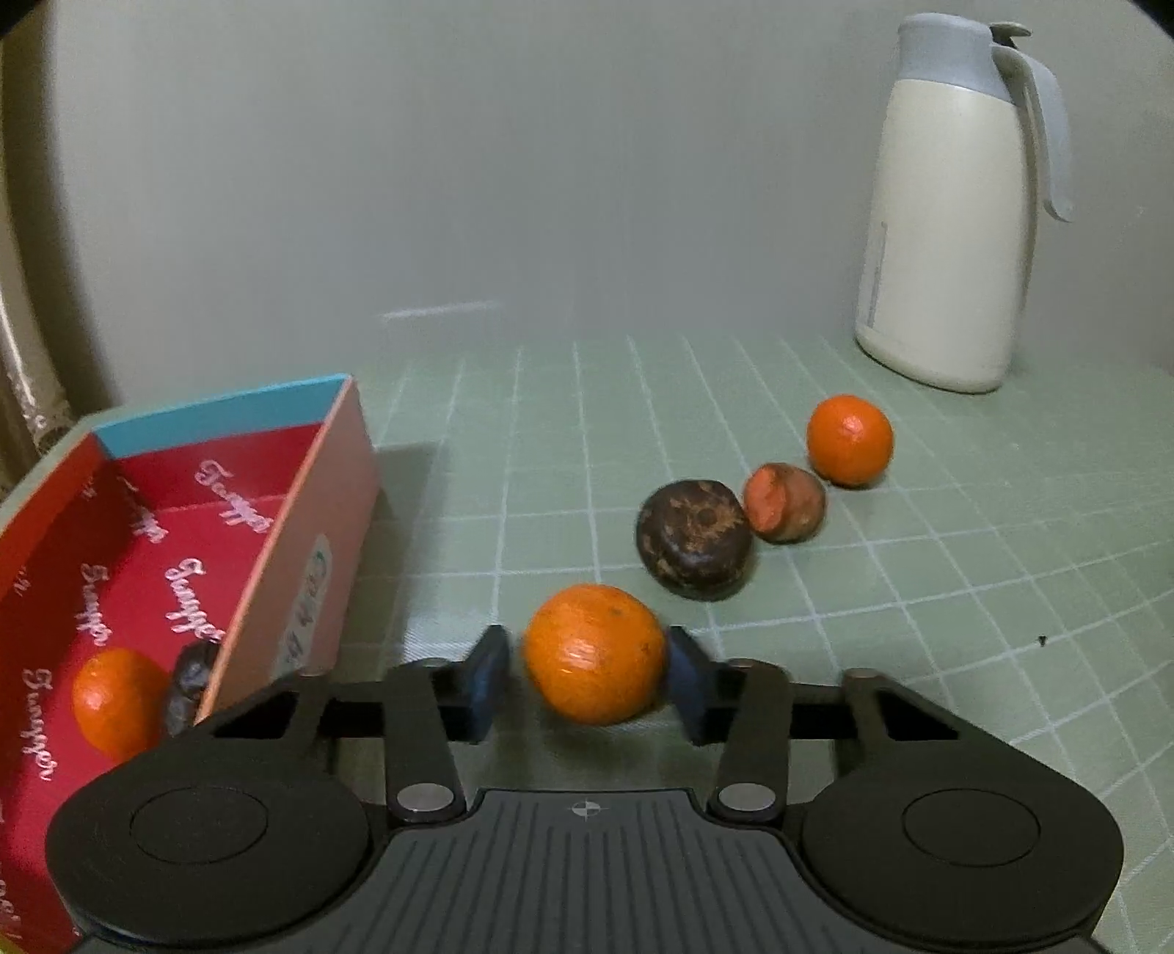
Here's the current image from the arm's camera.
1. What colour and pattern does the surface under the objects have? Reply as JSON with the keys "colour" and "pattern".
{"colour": "pale green", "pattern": "grid of white lines"}
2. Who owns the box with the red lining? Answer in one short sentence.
The photo doesn't show who owns the box, so I can't tell.
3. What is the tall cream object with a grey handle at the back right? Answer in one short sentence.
It is a jug, which looks like a thermal one.
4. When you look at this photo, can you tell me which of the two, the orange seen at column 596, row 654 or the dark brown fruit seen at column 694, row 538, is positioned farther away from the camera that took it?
the dark brown fruit
